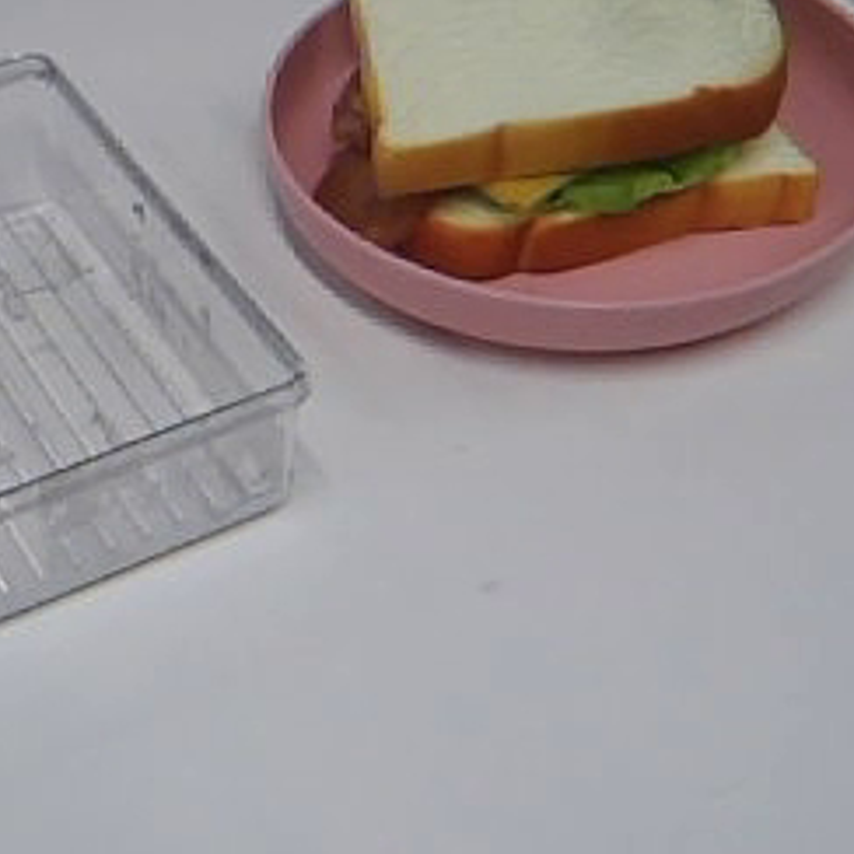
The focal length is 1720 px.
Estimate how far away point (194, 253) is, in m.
0.51
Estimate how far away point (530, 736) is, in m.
0.44
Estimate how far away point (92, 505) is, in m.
0.47
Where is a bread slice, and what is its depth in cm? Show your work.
Pixel: (533, 54)
Opposite edges: (361, 76), (777, 16)
Size in the image = sqrt((777 - 361)^2 + (76 - 16)^2) = 420 px
True size ≈ 13.4 cm
Depth = focal length * true size / size in the image = 1720 * 13.4 / 420 = 54.9 cm
